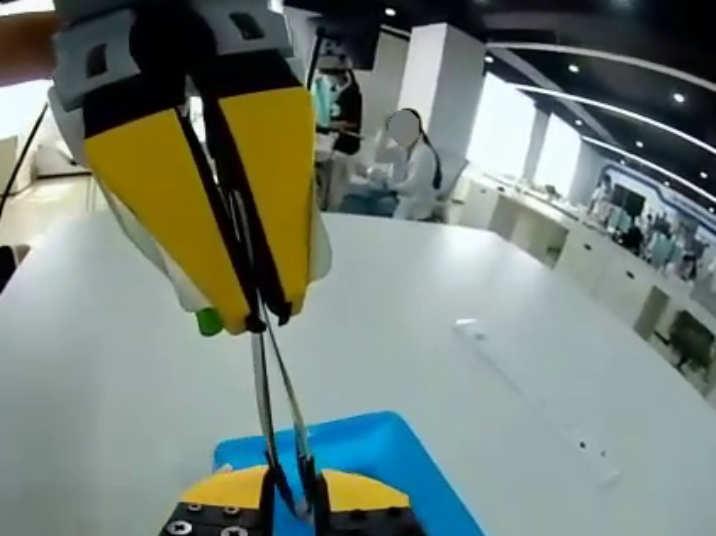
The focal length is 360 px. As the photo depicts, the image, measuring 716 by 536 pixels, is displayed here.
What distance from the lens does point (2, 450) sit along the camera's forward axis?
12.8 cm

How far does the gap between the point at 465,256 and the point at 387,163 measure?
1.872 metres

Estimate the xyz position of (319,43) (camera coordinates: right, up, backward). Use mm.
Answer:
(-145, 1187, -1617)

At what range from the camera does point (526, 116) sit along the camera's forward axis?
181.13 inches

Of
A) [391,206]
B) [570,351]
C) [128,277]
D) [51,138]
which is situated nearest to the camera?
[128,277]

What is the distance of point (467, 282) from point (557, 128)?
18.769 feet

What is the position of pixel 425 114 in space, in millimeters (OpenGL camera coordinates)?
(804, 1735, -3772)

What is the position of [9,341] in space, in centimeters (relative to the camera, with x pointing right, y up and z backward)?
(-32.7, -6.1, -21.5)

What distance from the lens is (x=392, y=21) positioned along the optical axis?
3718 mm

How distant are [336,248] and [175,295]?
0.301 metres

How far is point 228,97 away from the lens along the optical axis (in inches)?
2.97

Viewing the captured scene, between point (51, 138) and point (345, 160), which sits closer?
point (345, 160)

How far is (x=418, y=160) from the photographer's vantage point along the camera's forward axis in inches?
88.15

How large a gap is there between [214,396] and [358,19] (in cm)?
185.9

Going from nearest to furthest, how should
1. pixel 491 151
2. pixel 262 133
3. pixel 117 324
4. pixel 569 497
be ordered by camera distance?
pixel 262 133
pixel 569 497
pixel 117 324
pixel 491 151

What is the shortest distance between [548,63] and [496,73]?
0.903 metres

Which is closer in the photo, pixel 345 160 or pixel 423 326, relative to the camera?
pixel 423 326

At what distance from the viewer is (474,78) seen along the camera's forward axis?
373.2 centimetres

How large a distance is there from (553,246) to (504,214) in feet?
1.778

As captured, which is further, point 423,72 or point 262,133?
point 423,72

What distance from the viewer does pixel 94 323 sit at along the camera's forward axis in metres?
0.284

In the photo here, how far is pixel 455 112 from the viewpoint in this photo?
12.615ft

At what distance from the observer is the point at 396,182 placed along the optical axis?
232.7 centimetres
